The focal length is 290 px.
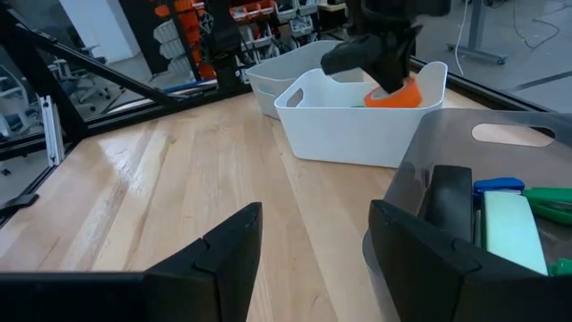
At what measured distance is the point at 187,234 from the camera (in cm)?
32.5

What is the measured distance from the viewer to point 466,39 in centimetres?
304.2

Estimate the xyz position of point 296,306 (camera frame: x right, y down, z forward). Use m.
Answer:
(0.007, 0.116, 0.231)

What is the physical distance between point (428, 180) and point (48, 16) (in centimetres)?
526.8

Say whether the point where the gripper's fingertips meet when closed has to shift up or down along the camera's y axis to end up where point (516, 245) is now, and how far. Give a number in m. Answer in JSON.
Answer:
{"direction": "down", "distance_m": 0.032}

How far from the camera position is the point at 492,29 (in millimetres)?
3210

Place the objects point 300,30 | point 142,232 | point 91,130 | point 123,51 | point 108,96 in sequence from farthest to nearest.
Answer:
point 123,51, point 108,96, point 300,30, point 91,130, point 142,232

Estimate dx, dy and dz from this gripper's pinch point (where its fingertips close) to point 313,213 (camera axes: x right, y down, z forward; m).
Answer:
(0.018, 0.036, 0.202)

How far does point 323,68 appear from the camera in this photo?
30.1 centimetres

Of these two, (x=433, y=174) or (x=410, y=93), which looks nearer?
(x=433, y=174)

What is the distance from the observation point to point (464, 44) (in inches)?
118.08

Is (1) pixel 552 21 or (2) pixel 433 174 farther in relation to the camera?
(1) pixel 552 21

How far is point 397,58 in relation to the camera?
31.6cm

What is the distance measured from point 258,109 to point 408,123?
13.57 inches

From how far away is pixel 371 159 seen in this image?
33.9cm

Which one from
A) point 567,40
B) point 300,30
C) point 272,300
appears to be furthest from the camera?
point 567,40

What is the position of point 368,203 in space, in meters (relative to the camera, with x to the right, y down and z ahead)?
(0.087, 0.043, 0.306)

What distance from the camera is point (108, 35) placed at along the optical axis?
4179mm

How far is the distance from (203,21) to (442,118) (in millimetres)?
508

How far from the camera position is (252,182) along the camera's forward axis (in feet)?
1.251

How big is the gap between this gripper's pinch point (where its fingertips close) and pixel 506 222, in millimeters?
164

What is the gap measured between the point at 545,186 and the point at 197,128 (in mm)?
519

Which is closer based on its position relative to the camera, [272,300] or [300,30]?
[272,300]

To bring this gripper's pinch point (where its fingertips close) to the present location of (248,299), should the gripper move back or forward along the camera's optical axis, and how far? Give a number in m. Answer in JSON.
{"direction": "back", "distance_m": 0.026}

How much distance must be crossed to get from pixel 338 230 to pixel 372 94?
17.5 cm

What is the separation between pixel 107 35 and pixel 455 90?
5031mm

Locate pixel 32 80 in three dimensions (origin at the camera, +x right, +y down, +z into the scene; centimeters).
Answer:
(-50.7, -16.5, 56.6)
